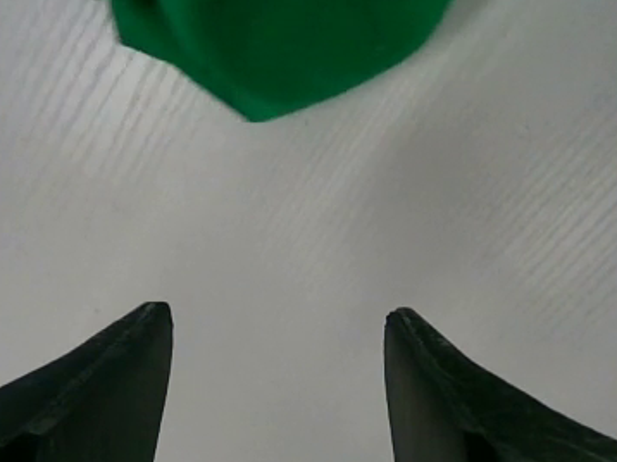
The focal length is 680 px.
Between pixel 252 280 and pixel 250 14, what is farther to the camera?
pixel 252 280

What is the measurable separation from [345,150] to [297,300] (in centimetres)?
5.9

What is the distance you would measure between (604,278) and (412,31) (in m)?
0.105

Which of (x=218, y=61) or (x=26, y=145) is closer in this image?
(x=218, y=61)

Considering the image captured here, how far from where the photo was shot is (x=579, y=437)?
7.8cm

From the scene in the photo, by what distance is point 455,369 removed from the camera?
0.103 meters

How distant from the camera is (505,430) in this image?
3.13 inches

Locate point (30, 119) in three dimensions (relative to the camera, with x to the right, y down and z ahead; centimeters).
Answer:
(-9.8, -3.9, 23.6)

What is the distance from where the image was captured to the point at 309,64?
21.0 cm

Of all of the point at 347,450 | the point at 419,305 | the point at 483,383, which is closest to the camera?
the point at 483,383

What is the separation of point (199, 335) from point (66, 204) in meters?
0.070

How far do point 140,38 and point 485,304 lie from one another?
0.484 ft

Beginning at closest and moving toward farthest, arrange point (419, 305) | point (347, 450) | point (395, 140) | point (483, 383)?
1. point (483, 383)
2. point (395, 140)
3. point (419, 305)
4. point (347, 450)

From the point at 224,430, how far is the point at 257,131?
126 millimetres

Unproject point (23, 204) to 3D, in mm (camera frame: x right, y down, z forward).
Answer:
(-106, -10, 249)

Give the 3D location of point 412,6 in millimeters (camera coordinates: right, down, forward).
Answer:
(30, -65, 197)

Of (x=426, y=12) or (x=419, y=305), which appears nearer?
(x=426, y=12)

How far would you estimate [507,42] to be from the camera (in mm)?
205

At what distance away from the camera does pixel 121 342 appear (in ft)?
0.380

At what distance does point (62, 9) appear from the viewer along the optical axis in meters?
0.221

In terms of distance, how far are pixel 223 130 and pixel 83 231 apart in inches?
2.70

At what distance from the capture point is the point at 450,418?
85 mm

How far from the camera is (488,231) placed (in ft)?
0.748
